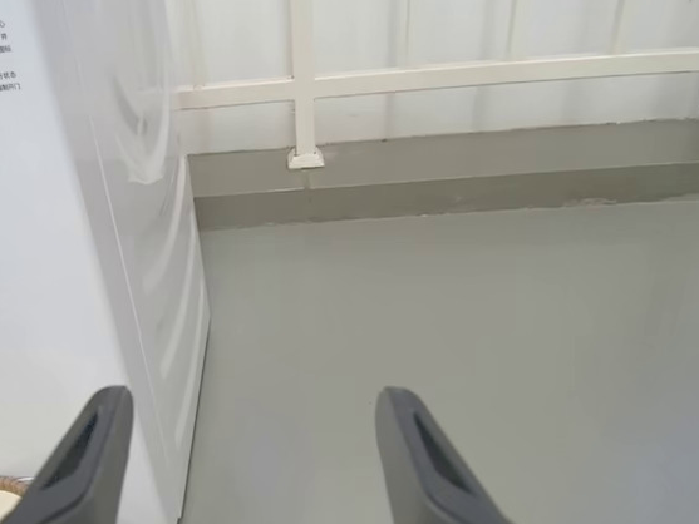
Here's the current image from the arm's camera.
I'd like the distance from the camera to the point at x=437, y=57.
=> 139.4 cm
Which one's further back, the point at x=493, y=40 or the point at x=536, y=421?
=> the point at x=493, y=40
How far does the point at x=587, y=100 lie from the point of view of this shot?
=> 142.9 cm
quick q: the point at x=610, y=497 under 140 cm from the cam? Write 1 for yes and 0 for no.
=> 1
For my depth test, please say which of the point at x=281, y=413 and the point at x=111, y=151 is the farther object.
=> the point at x=281, y=413
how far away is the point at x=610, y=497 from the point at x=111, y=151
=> 56.8 cm
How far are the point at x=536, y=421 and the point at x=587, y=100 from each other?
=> 90.2 cm
